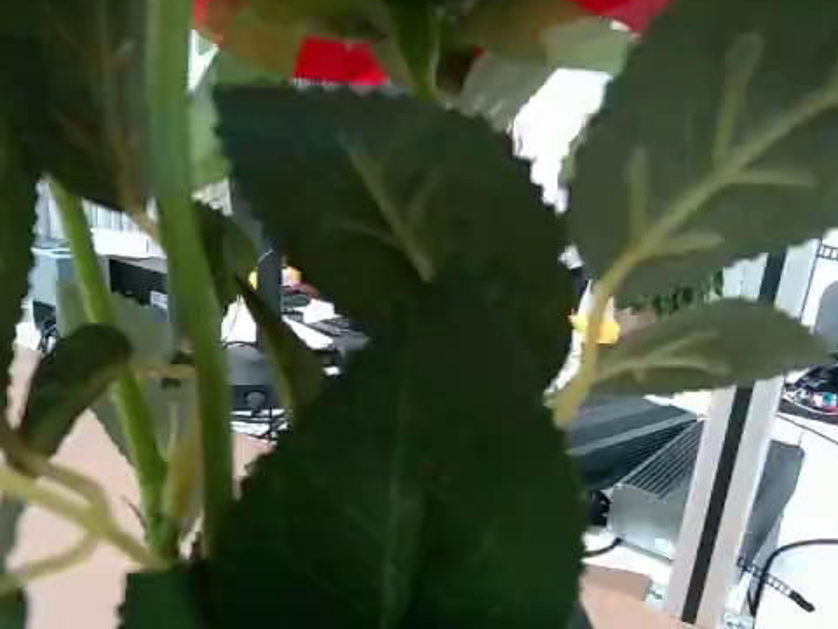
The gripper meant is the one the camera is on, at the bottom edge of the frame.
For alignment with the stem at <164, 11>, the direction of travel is left.
